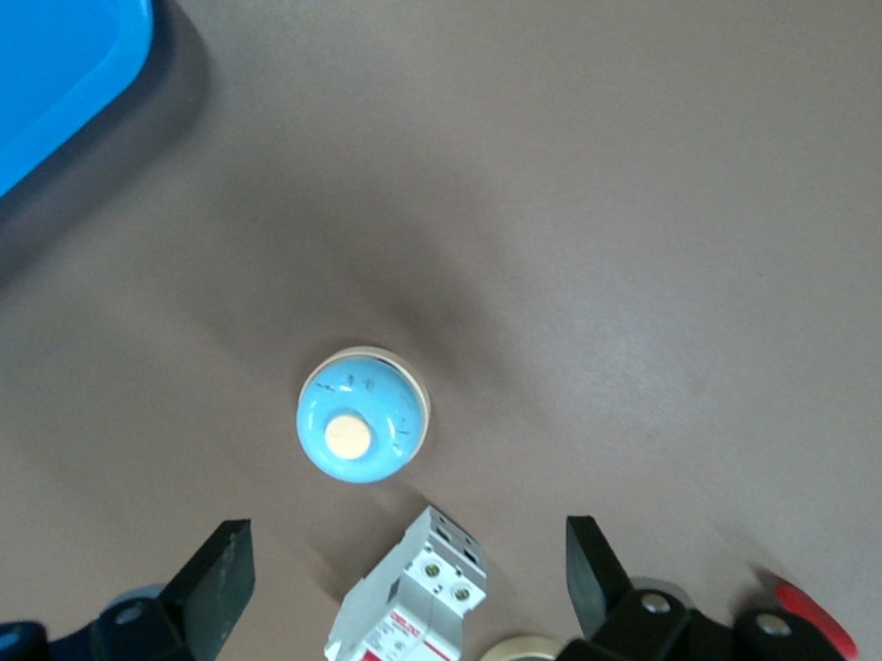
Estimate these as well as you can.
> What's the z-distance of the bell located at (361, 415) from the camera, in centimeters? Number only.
23.2
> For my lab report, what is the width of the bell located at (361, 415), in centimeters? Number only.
5.8
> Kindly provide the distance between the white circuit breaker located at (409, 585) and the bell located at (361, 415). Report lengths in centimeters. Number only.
7.8
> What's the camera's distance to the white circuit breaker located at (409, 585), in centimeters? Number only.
23.3
